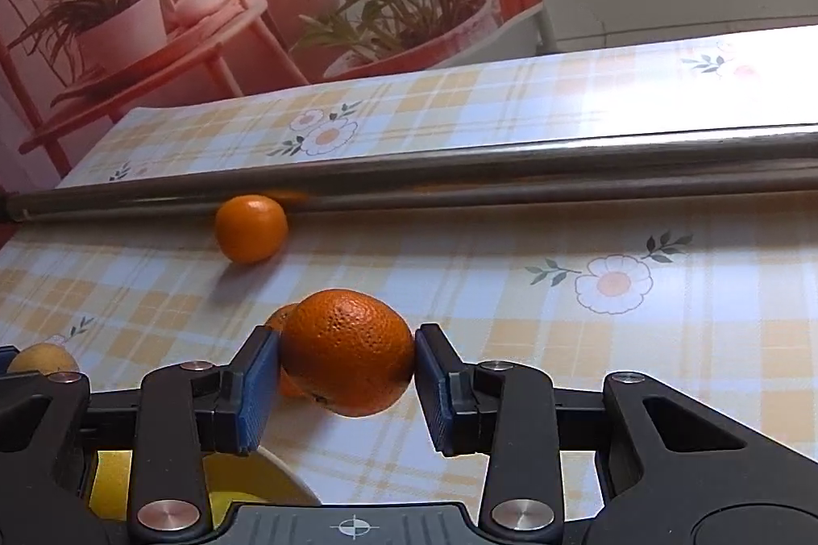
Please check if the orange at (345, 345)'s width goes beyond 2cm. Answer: yes
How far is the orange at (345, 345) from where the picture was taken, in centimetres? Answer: 14cm
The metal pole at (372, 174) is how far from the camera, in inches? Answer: 12in
